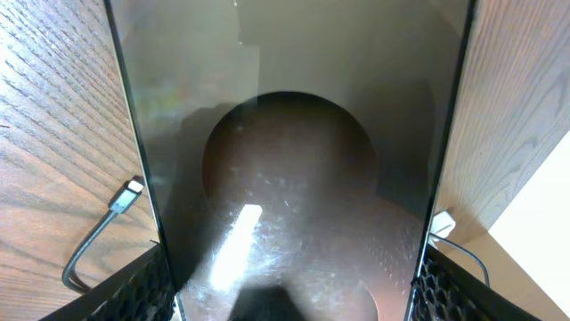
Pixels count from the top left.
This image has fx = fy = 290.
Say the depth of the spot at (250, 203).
It's about 8.4 centimeters away.
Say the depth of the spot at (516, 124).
It's about 35.8 centimeters away.
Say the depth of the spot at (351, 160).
It's about 7.8 centimeters away.
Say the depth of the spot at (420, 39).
It's about 6.6 centimeters away.
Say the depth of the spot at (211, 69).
It's about 7.0 centimeters away.
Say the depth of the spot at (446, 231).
It's about 51.0 centimeters away.
